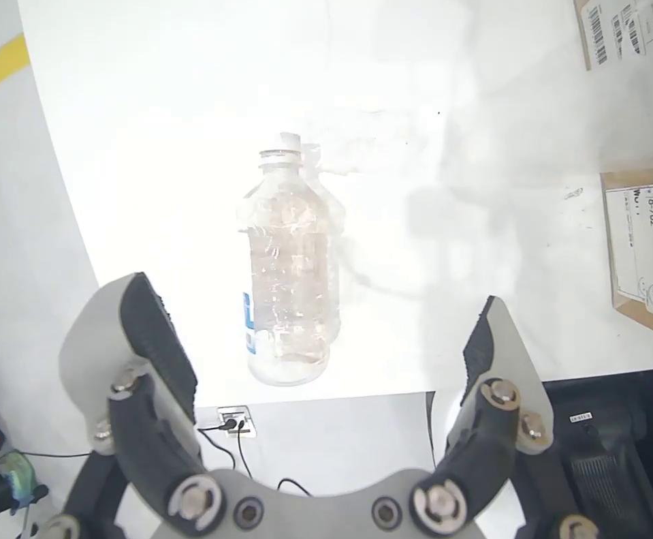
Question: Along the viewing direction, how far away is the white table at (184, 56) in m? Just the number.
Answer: 0.264

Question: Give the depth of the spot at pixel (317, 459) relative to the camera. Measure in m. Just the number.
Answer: 1.021

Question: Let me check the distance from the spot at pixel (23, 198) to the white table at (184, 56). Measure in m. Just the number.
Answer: 1.190

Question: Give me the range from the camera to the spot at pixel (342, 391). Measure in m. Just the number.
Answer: 0.303

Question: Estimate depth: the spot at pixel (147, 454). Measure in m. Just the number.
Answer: 0.068

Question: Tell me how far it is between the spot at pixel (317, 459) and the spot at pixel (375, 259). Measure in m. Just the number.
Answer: 0.977

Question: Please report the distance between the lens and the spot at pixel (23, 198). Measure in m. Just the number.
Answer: 1.037

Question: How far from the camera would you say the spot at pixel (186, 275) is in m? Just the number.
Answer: 0.308

